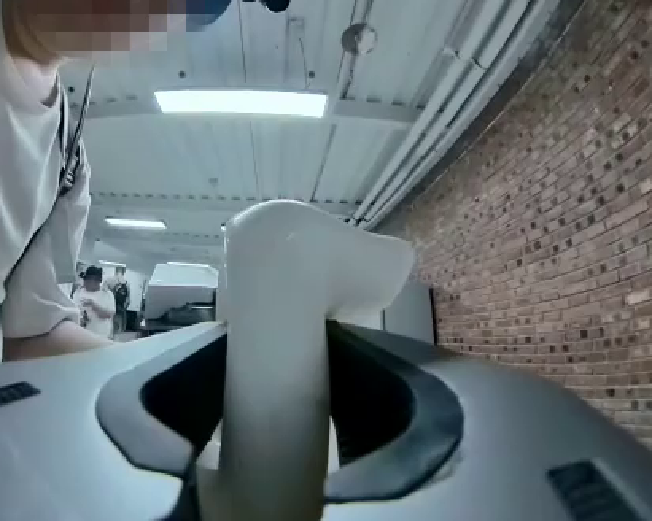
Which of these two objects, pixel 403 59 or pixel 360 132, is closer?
pixel 403 59

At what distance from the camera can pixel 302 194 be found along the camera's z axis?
3.33m

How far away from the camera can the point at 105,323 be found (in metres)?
1.99

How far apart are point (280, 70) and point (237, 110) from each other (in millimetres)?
484

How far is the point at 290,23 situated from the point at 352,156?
63.64 inches

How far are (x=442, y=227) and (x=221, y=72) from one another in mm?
2306

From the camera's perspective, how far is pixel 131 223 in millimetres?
3194

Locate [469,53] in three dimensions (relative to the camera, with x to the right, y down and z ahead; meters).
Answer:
(0.924, -1.139, 1.030)

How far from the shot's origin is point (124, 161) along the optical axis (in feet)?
6.95

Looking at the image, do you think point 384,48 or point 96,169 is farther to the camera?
point 96,169

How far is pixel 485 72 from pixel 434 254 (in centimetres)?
159.2

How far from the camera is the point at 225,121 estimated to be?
1.82 meters

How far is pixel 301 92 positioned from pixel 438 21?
43.34 inches

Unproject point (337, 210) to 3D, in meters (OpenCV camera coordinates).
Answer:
(0.195, -0.759, 3.683)

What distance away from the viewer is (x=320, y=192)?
335.4 centimetres

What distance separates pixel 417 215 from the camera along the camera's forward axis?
8.474ft

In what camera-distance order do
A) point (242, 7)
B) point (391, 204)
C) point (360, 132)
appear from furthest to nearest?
point (391, 204) > point (360, 132) > point (242, 7)

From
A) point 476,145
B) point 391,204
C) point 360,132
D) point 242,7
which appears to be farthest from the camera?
point 391,204

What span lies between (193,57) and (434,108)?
180.3 centimetres

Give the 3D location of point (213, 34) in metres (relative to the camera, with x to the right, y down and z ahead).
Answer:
(-0.686, -1.462, 1.017)

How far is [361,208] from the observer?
10.013 ft

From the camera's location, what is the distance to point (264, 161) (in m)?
2.49

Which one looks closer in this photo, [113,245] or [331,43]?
[331,43]
